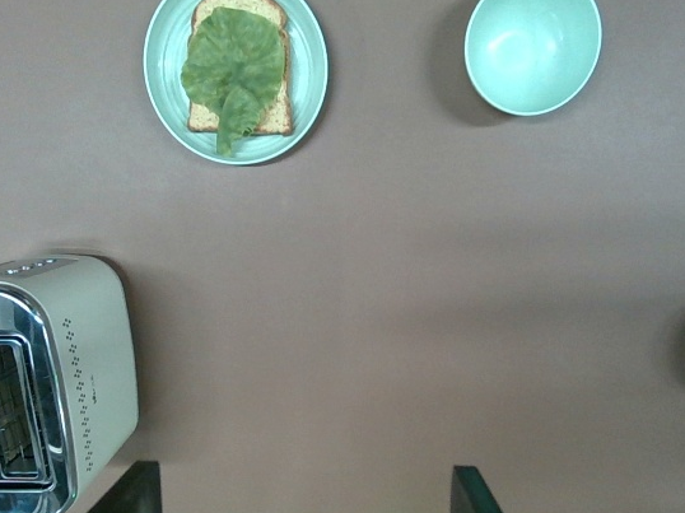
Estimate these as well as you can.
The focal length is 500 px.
The toaster located at [35, 326]: left or right of the hand?
left

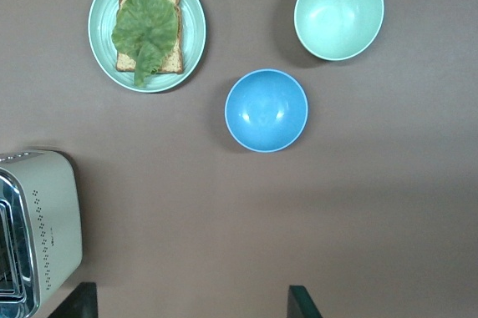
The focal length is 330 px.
The toaster located at [18, 201]: left or right of the hand?
left

